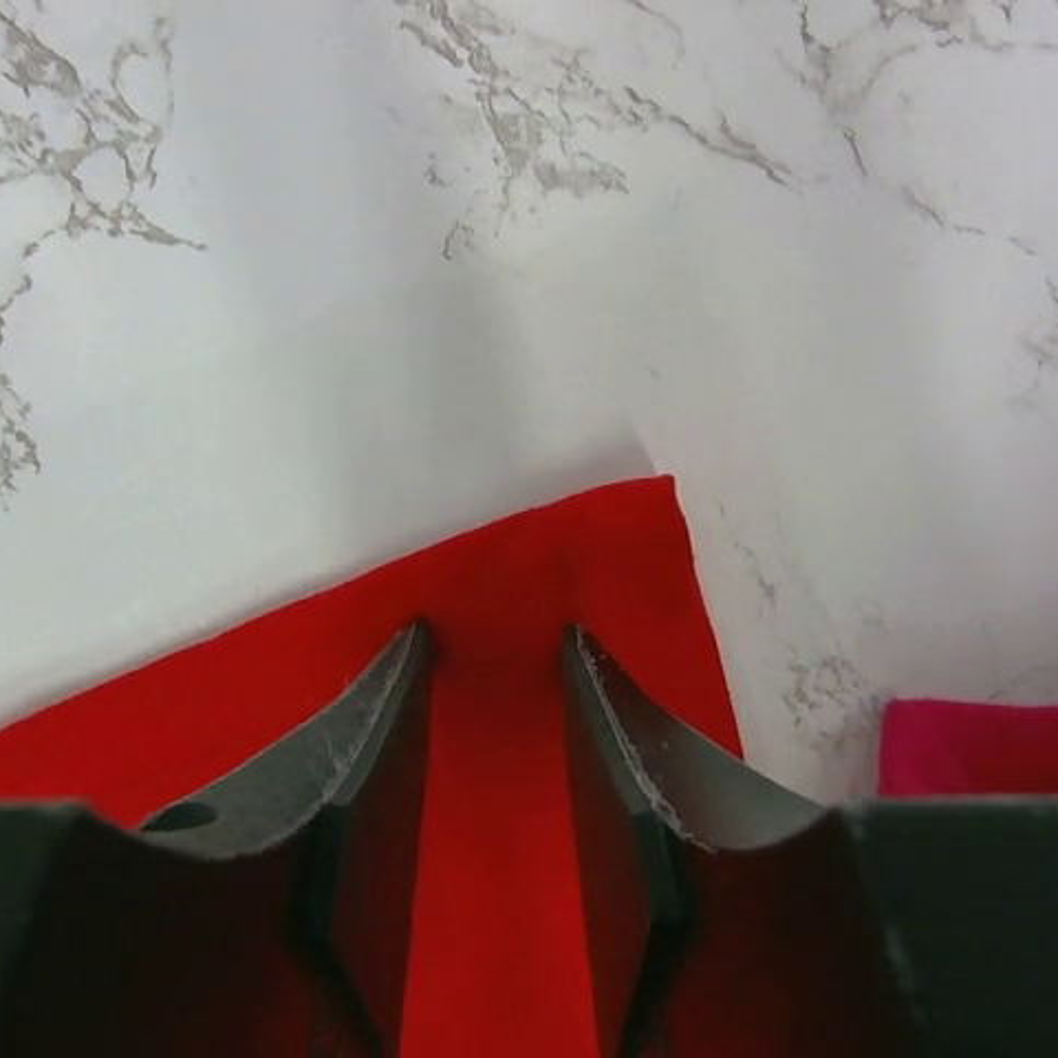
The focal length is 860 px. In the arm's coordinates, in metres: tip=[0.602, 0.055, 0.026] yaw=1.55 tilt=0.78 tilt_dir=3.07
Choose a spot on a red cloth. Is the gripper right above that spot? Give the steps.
Red cloth: at (600, 560)
Spot straight below the gripper: (492, 646)
Gap right in the picture ~ 0.019 m
Gap up in the picture ~ 0.014 m
Picture right, in the arm's axes = (cos(yaw), sin(yaw)) = (cos(1.55), sin(1.55)) = (0.021, 1.000)
Picture up, in the arm's axes = (-sin(yaw), cos(yaw)) = (-1.000, 0.021)
Move = gap right * picture right + gap up * picture up = 0.019 * (0.021, 1.000) + 0.014 * (-1.000, 0.021) = (-0.014, 0.019) m
Goal = tip + move = (0.602, 0.055) + (-0.014, 0.019) = (0.588, 0.074) m
Length of the move = sqrt((-0.014)**2 + 0.019**2) = 0.024 m
Lined up (within 0.02 m)? 0.024 >= 0.02, so no
